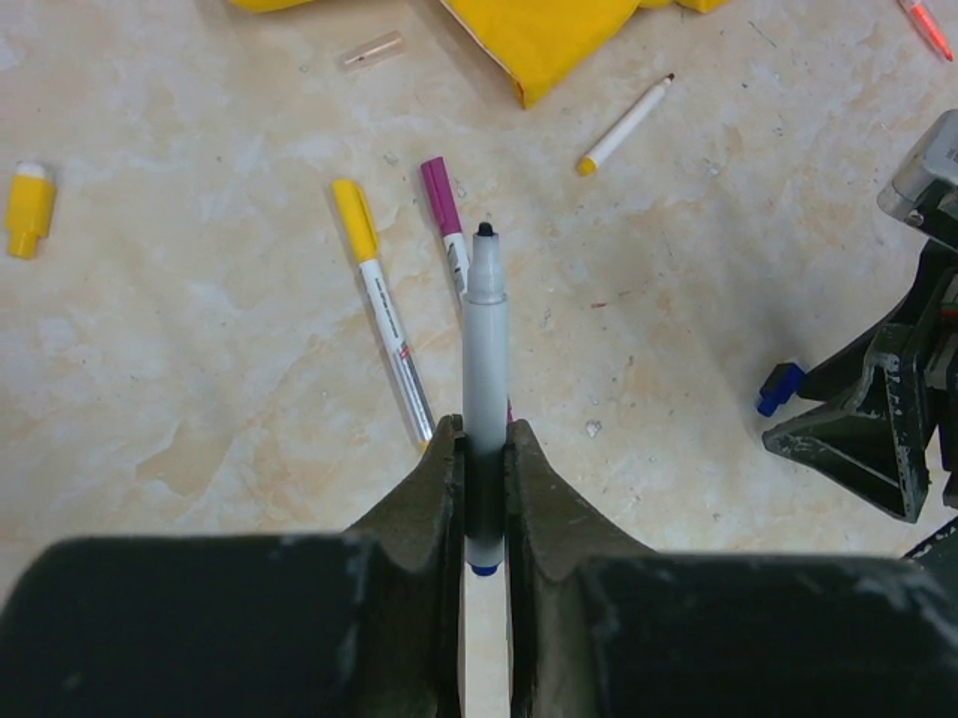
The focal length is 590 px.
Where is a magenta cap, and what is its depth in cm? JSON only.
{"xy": [434, 171], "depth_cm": 29.4}
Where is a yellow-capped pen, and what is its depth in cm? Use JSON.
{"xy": [351, 201], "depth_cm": 28.4}
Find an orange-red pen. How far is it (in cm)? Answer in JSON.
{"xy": [925, 30], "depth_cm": 39.4}
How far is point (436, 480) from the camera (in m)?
0.10
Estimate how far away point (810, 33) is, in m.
0.37
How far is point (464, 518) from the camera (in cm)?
12.9
